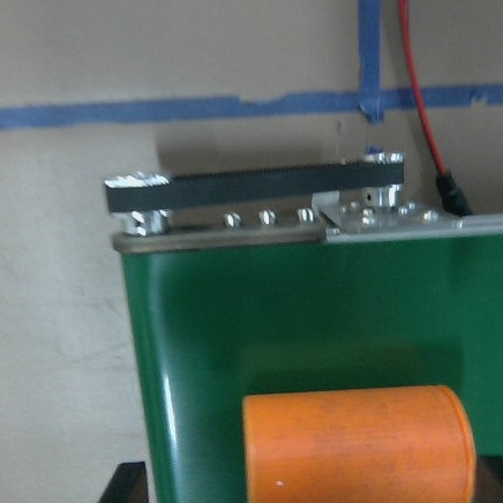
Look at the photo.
The orange cylinder seen at <370, 450>, left of the hand or right of it?
Right.
How far does the TCP still need to travel forward to reach the level of the orange cylinder seen at <370, 450>?
3.3 cm.
